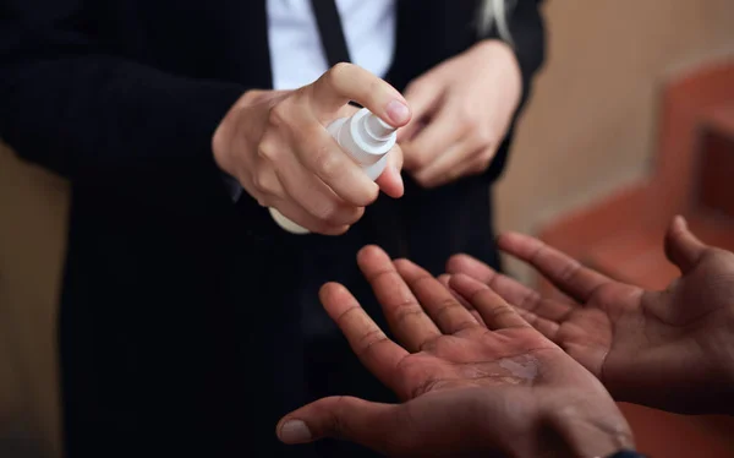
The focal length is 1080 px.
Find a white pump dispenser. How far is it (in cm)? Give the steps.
Pixel: (357, 147)
Edges: (283, 228), (383, 121)
Apparent size = √((383 − 283)² + (228 − 121)²) = 146 px
Actual size ≈ 9.0 cm
Depth = focal length × actual size ÷ apparent size = 1080 × 9.0 ÷ 146 = 66.6 cm
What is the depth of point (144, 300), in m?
0.857
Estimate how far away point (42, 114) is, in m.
0.776
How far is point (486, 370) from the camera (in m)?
0.697
